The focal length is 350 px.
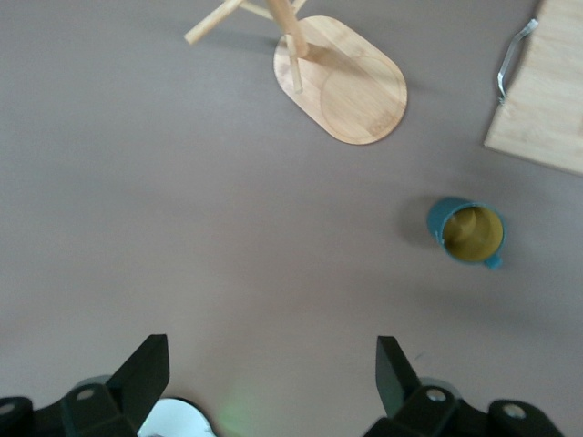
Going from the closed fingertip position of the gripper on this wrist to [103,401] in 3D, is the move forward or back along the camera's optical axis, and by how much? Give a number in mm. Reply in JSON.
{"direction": "back", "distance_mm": 63}

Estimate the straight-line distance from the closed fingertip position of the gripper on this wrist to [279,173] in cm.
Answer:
44.4

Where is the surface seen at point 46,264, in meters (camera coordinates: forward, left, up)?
(0.688, 0.487, -0.083)

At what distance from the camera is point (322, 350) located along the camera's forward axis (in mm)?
631

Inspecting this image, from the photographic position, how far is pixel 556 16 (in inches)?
18.49

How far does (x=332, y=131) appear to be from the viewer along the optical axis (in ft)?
1.80

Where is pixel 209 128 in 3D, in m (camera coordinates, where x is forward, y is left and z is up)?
(0.588, 0.142, 0.156)

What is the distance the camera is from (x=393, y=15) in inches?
20.25

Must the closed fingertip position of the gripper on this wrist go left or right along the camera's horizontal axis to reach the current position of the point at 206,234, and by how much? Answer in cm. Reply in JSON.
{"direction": "left", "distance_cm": 14.5}

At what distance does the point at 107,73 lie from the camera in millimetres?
597

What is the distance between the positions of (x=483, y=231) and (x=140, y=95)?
591mm

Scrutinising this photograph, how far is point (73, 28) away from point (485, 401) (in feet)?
3.12

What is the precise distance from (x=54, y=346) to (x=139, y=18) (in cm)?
65.7

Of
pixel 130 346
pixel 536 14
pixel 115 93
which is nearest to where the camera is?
pixel 536 14

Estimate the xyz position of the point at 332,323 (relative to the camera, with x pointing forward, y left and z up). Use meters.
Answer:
(0.619, -0.068, -0.177)

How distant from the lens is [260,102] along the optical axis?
22.35 inches

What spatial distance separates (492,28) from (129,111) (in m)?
0.58

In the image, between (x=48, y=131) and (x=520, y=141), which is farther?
(x=48, y=131)

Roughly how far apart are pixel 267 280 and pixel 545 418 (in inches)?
21.41

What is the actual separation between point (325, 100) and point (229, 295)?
37.3 centimetres

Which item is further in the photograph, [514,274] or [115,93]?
[115,93]

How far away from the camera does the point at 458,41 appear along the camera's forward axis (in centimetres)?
50.8

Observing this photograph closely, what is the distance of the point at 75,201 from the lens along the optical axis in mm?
652

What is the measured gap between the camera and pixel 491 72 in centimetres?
50.8

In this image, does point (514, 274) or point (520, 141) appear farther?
point (514, 274)

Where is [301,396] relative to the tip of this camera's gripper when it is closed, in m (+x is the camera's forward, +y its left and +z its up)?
(0.492, -0.023, -0.263)

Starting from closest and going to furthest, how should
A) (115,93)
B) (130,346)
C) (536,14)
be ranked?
(536,14), (115,93), (130,346)
